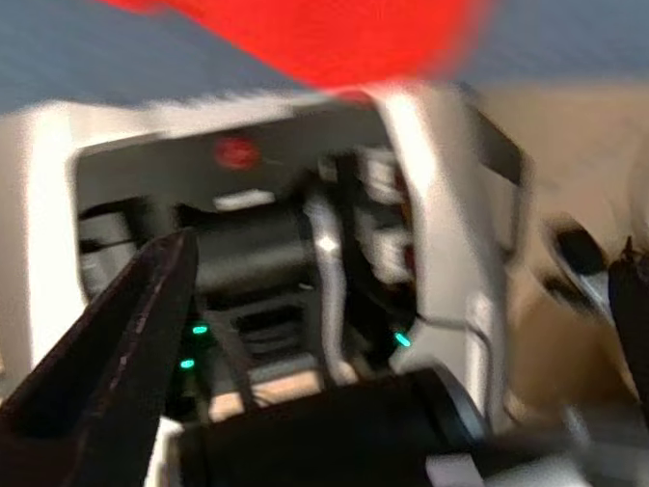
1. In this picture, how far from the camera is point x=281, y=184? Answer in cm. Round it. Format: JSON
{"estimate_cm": 58}
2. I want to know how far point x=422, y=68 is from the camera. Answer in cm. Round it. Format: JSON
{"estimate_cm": 20}
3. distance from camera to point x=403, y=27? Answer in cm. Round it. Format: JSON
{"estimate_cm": 18}
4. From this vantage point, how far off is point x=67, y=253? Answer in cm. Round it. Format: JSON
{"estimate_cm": 55}
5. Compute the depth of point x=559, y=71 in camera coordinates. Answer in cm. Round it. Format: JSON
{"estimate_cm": 23}
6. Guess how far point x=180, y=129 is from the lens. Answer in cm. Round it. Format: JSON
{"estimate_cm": 53}
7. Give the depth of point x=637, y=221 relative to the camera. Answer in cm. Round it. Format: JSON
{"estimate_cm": 102}
